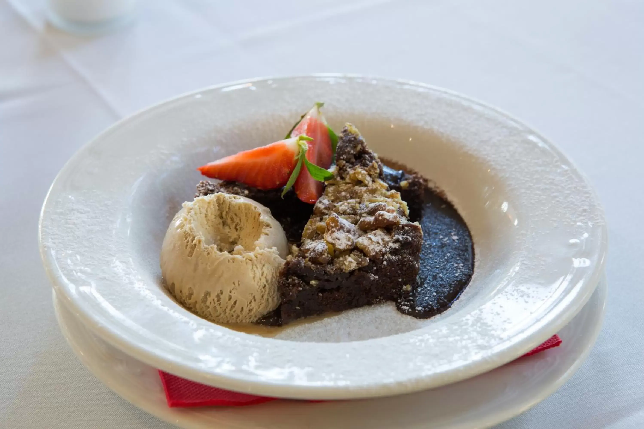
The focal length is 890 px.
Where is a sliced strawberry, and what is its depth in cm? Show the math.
Pixel: (257, 165)
Endpoints: (201, 173), (296, 157)
Apparent span = √((296 - 201)² + (173 - 157)²) = 96 px
Actual span ≈ 4.6 cm
Depth = focal length · actual span / apparent span = 890 · 4.6 / 96 = 42.6 cm
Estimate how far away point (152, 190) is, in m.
0.429
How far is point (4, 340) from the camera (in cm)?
39.1
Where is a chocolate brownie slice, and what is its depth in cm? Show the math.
Pixel: (352, 240)
Endpoints: (325, 311), (379, 161)
Apparent span = √((379 - 325)² + (311 - 161)²) = 159 px
Actual span ≈ 7.0 cm
Depth = focal length · actual span / apparent span = 890 · 7.0 / 159 = 39.2 cm
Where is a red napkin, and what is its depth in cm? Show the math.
Pixel: (233, 399)
Endpoints: (165, 395), (558, 344)
Apparent span = √((558 - 165)² + (395 - 344)²) = 396 px
Actual span ≈ 14.7 cm
Depth = focal length · actual span / apparent span = 890 · 14.7 / 396 = 33.0 cm
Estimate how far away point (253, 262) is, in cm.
38.1
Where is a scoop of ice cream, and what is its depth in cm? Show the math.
Pixel: (224, 258)
Endpoints: (199, 197), (251, 320)
Apparent span = √((251 - 199)² + (320 - 197)²) = 134 px
Actual span ≈ 5.8 cm
Depth = focal length · actual span / apparent span = 890 · 5.8 / 134 = 38.5 cm
